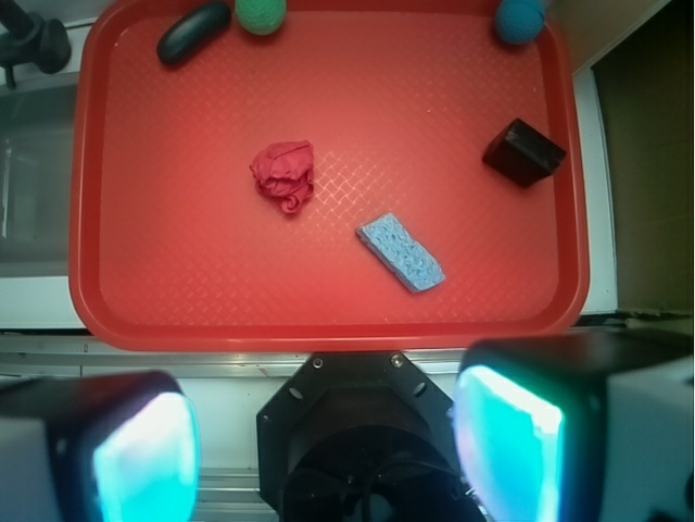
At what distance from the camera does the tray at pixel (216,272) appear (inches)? 11.1
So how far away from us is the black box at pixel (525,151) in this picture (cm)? 25.4
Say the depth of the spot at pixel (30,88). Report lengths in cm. 28.6
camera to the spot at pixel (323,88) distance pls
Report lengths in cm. 29.3
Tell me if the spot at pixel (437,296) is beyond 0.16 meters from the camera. Yes
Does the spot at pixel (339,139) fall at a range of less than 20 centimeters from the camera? No
